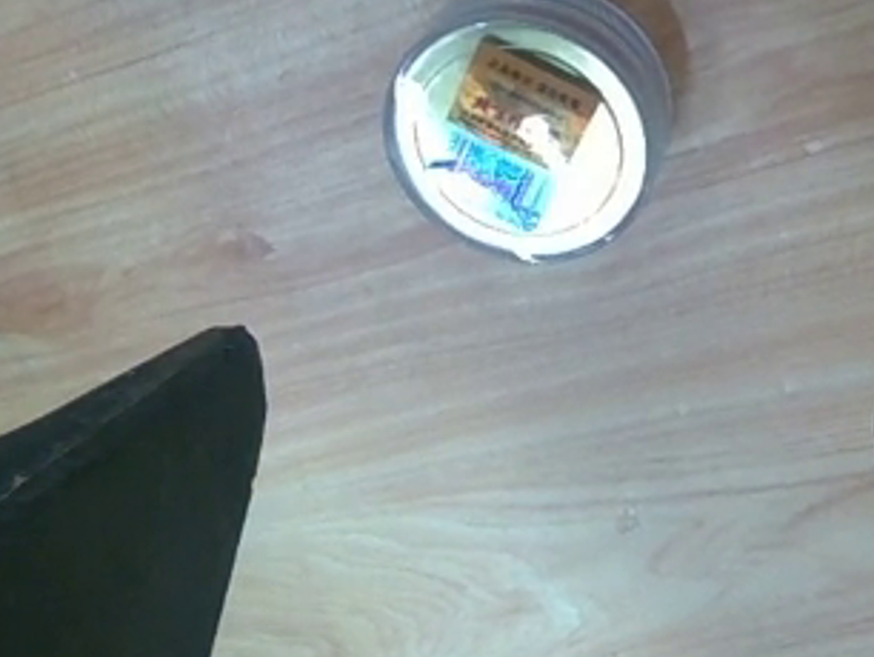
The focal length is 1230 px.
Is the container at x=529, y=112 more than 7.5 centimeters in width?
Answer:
No
